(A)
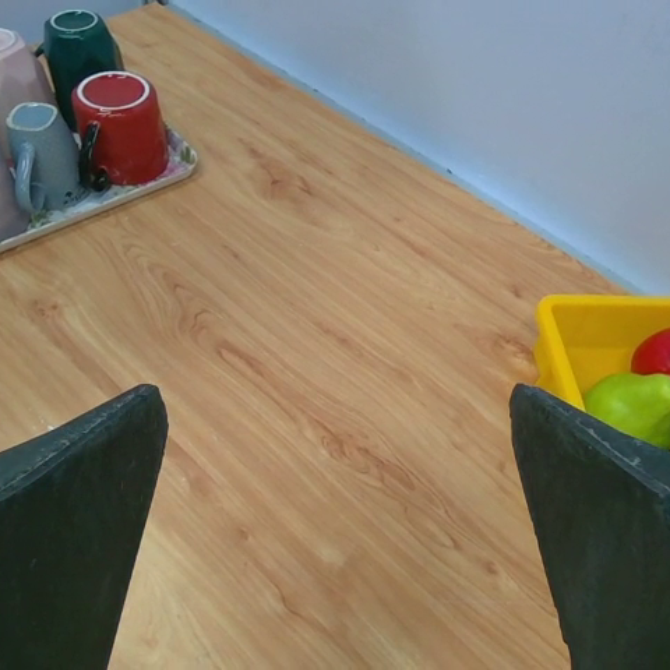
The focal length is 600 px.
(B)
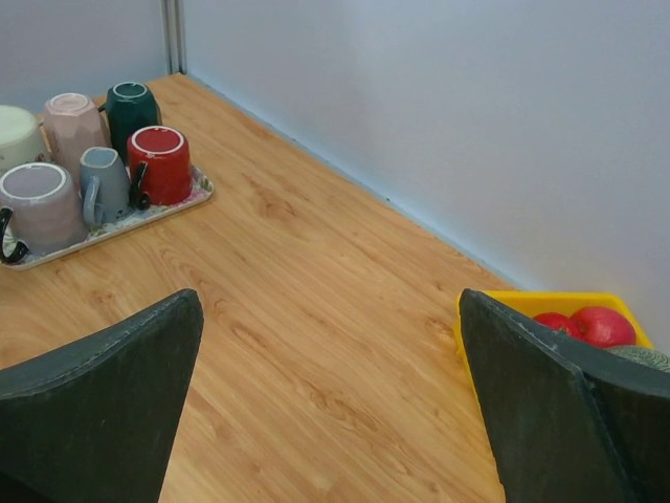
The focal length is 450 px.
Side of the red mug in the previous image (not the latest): left.
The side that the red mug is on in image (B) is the left.
